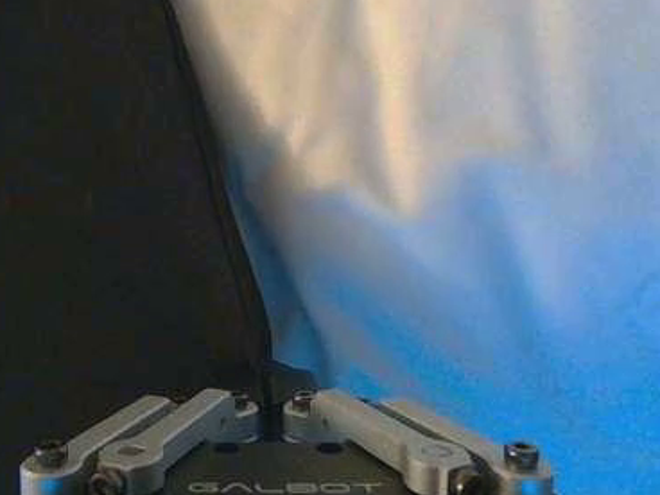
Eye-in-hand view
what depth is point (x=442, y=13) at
The camera is 22 cm from point (x=442, y=13).
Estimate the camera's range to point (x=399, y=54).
23 cm or so.
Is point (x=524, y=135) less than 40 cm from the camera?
Yes.
